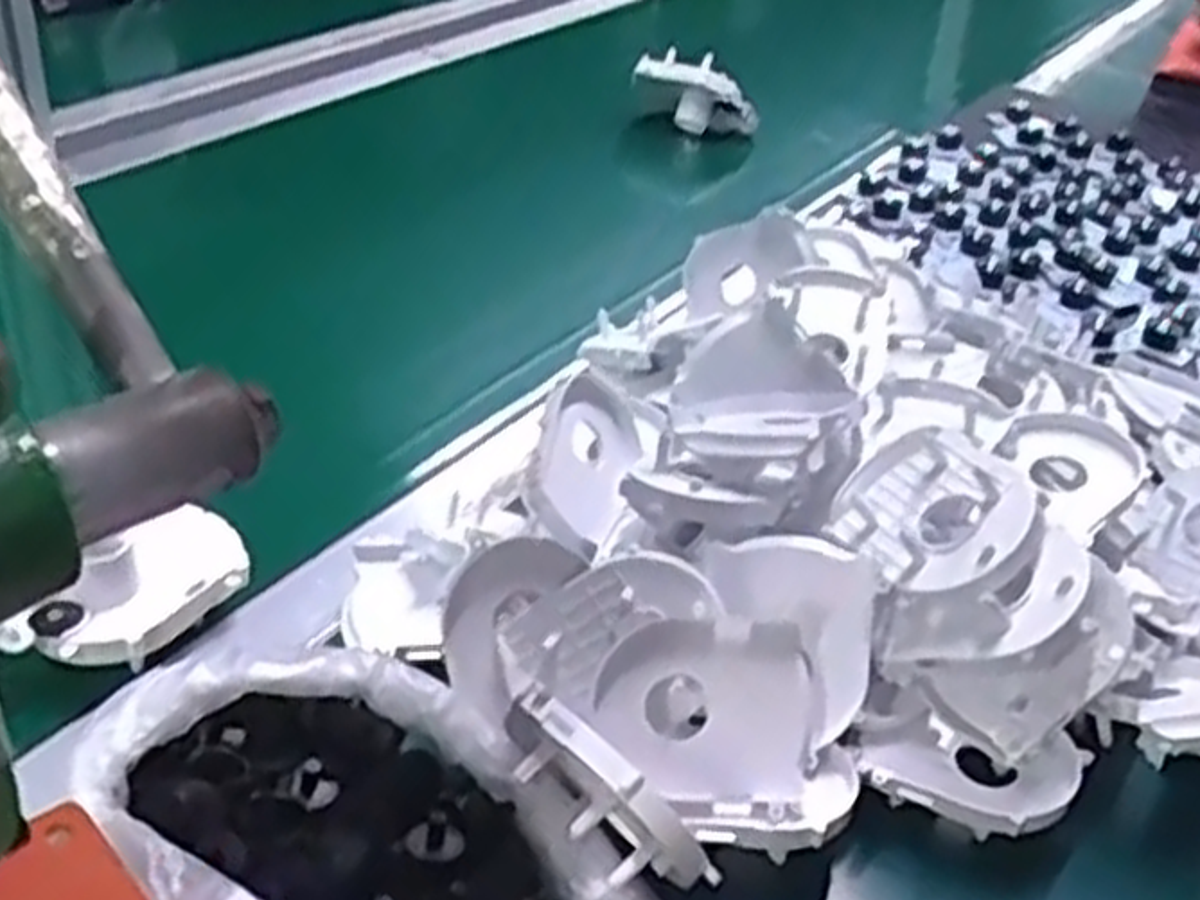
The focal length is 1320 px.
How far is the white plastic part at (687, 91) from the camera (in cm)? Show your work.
Opposite edges: (638, 106), (754, 106)
True size ≈ 9.3 cm
Apparent size = 754 − 638 = 116 px
Depth = focal length × true size ÷ apparent size = 1320 × 9.3 ÷ 116 = 105.8 cm
